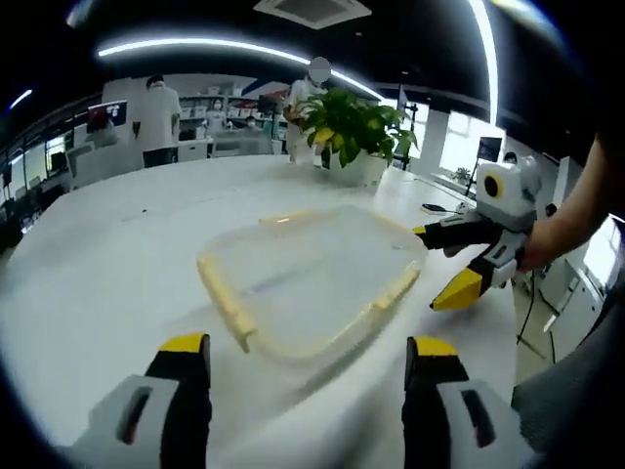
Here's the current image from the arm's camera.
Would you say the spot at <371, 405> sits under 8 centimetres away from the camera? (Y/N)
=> N
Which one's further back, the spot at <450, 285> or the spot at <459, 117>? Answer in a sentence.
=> Measured from the camera, the farther of the spot at <450, 285> and the spot at <459, 117> is the spot at <459, 117>.
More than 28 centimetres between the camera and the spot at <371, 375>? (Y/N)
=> N
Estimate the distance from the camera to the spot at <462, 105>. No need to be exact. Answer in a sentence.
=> The z-distance from the camera to the spot at <462, 105> is 331 centimetres.
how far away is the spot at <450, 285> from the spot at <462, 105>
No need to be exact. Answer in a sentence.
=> The actual distance between the spot at <462, 105> and the spot at <450, 285> is close to 611 centimetres.
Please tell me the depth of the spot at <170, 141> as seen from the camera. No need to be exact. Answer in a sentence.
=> The distance from the camera to the spot at <170, 141> is 173 centimetres.
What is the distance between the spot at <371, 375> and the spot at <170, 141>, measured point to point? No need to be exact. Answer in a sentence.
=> Taking depth into account, the spot at <371, 375> and the spot at <170, 141> are 259 centimetres apart.
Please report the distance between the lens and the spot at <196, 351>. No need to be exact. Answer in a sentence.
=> The distance between the camera and the spot at <196, 351> comes out to 8 centimetres.
